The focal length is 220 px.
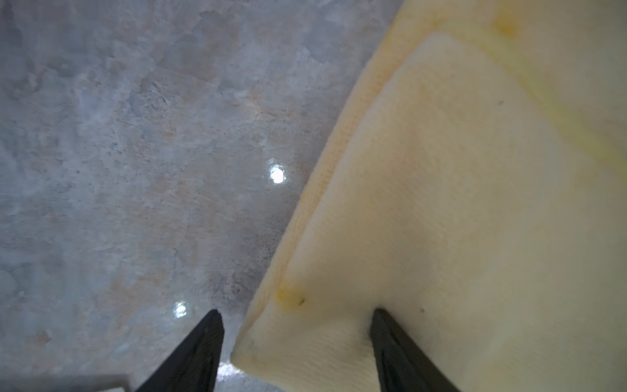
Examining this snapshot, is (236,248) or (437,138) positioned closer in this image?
(437,138)

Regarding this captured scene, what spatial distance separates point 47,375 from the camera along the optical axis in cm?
11.7

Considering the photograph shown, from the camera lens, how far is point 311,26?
0.093 meters

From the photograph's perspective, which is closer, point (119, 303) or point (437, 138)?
point (437, 138)

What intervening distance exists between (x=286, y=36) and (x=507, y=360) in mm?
163

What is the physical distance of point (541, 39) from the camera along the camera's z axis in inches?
3.28

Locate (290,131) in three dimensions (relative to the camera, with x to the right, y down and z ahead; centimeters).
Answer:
(-0.6, -2.7, 9.8)

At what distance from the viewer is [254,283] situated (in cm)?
10.8

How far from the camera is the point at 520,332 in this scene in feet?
0.312

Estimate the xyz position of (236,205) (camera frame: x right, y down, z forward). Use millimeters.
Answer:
(-31, 4, 103)

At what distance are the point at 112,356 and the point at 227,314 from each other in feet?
0.218

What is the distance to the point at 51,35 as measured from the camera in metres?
0.096

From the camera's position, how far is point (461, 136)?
8.3 cm

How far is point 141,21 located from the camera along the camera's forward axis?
0.310 feet

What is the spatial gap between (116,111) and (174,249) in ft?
0.210

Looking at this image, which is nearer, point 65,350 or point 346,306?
point 346,306

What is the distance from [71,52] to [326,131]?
117mm

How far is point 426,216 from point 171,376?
0.312ft

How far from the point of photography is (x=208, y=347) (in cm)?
7.9

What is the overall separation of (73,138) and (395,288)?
0.156 meters

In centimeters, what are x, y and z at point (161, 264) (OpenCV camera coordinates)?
(-6.9, 3.1, 10.8)
